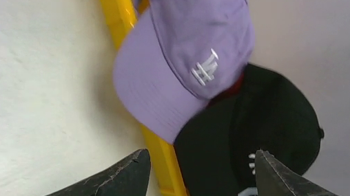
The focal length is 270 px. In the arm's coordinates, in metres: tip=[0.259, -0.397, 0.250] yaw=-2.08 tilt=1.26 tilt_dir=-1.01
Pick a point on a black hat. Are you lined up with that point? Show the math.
Black hat: pixel (264, 130)
Spot straight below the gripper: (25, 155)
Offset right in the picture ~ 0.219 m
Offset up in the picture ~ 0.033 m
Picture right, in the arm's axes = (cos(yaw), sin(yaw)) = (cos(-2.08), sin(-2.08)) = (-0.487, -0.873)
Picture up, in the arm's axes = (-sin(yaw), cos(yaw)) = (0.873, -0.487)
Move = offset right * picture right + offset up * picture up = 0.219 * (-0.487, -0.873) + 0.033 * (0.873, -0.487) = (-0.078, -0.207) m
Target = tip + move = (0.259, -0.397) + (-0.078, -0.207) = (0.181, -0.604) m
Length of the move = sqrt((-0.078)**2 + (-0.207)**2) = 0.221 m
Lined up (within 0.02 m)? 0.221 >= 0.02, so no
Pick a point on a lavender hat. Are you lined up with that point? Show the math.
Lavender hat: pixel (182, 40)
Spot straight below the gripper: (25, 155)
Offset right in the picture ~ 0.109 m
Offset up in the picture ~ 0.133 m
Picture right, in the arm's axes = (cos(yaw), sin(yaw)) = (cos(-2.08), sin(-2.08)) = (-0.487, -0.873)
Picture up, in the arm's axes = (-sin(yaw), cos(yaw)) = (0.873, -0.487)
Move = offset right * picture right + offset up * picture up = 0.109 * (-0.487, -0.873) + 0.133 * (0.873, -0.487) = (0.063, -0.160) m
Target = tip + move = (0.259, -0.397) + (0.063, -0.160) = (0.322, -0.557) m
Length of the move = sqrt(0.063**2 + (-0.160)**2) = 0.172 m
Lined up (within 0.02 m)? 0.172 >= 0.02, so no
